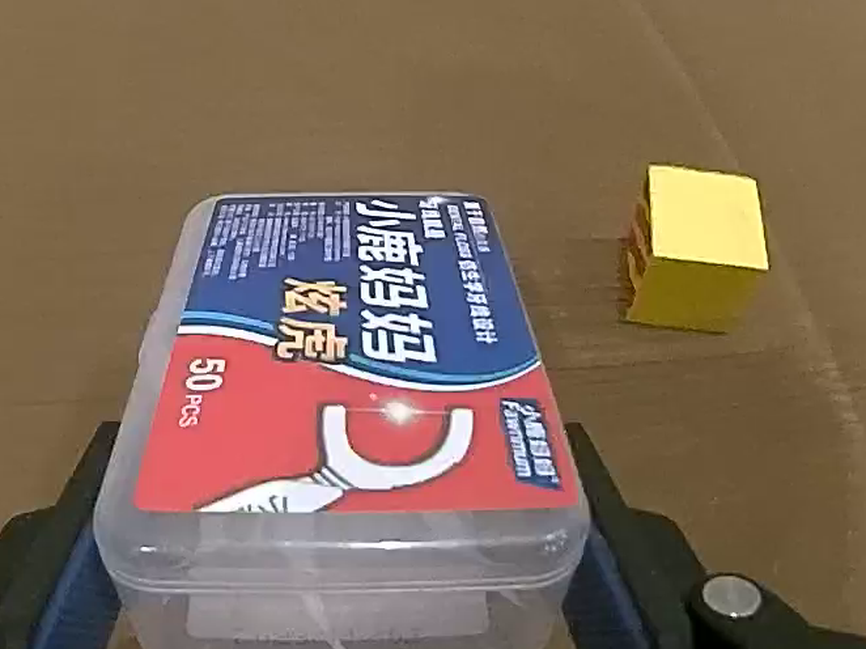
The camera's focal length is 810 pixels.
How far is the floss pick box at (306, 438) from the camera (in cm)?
9.9
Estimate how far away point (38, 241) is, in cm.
25.8
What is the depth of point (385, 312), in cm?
11.4
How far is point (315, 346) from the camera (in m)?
0.11
